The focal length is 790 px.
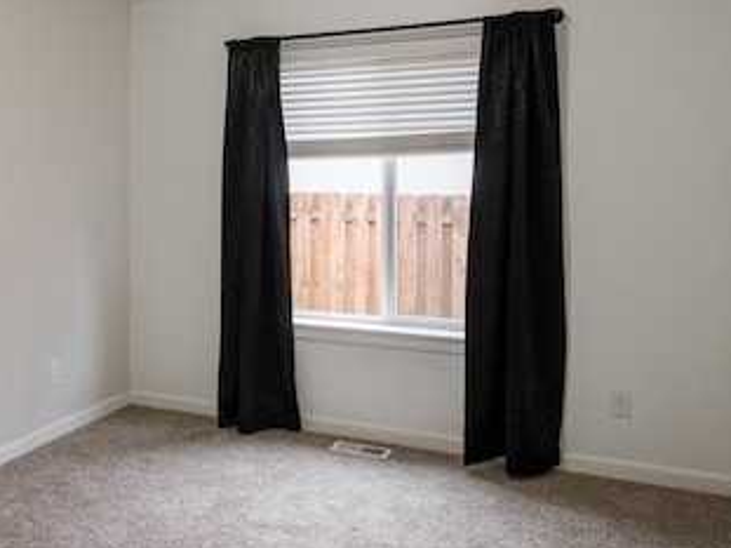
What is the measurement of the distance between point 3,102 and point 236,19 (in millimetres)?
1360

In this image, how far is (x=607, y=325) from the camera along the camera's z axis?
3.79m

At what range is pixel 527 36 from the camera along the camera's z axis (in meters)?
3.62

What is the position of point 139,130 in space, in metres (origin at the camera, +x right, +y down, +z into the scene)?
(-1.31, -0.83, 4.39)

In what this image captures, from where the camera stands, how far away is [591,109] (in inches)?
145

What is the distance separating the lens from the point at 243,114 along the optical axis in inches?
159

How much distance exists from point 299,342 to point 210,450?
2.45ft

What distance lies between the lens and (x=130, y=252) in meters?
4.48

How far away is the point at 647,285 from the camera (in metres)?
3.72

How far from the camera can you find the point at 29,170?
11.9 feet

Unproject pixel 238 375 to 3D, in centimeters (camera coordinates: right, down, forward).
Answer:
(-68, 53, 419)

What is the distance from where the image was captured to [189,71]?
14.0 feet

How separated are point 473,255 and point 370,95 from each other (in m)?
0.96

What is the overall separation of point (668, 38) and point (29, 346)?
323 cm

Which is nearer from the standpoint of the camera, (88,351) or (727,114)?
(727,114)

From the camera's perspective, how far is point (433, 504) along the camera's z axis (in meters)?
3.42

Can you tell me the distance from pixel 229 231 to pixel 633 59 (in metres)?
2.07

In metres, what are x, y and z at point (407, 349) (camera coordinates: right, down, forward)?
(0.19, 0.36, 4.08)

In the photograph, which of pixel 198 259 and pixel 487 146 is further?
pixel 198 259

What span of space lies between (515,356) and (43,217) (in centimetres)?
235
